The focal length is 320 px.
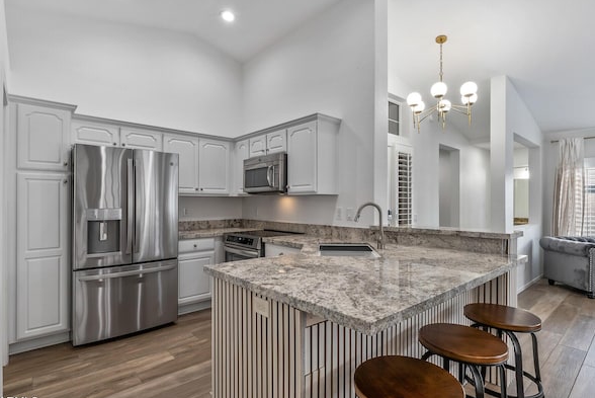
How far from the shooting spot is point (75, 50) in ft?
11.8

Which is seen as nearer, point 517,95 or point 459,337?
point 459,337

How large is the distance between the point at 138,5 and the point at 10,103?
6.03 feet

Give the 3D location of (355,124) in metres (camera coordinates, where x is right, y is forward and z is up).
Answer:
(0.63, 3.47, 0.81)

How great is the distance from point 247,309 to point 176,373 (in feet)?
4.67

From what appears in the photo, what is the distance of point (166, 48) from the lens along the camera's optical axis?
429cm

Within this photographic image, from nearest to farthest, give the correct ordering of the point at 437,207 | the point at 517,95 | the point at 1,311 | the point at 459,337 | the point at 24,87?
the point at 459,337 → the point at 1,311 → the point at 24,87 → the point at 517,95 → the point at 437,207

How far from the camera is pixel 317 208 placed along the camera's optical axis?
3896 mm

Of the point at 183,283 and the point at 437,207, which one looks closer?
the point at 183,283

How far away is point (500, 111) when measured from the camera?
447 centimetres

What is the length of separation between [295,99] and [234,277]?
3.15 meters

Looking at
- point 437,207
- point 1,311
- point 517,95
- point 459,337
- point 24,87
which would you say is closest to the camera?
point 459,337

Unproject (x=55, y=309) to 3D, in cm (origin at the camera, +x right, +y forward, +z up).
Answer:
(-224, 286, -102)

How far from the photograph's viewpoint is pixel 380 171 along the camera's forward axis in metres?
3.33

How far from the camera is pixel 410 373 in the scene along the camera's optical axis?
4.03ft

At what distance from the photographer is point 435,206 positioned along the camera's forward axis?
5.74 meters

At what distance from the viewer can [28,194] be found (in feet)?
9.01

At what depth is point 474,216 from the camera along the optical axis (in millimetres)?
7025

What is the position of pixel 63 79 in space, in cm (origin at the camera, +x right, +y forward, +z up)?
(-262, 351, 134)

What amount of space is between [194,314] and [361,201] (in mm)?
2390

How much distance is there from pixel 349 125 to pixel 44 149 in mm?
2978

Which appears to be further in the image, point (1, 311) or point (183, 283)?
point (183, 283)

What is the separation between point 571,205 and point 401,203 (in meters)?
3.25
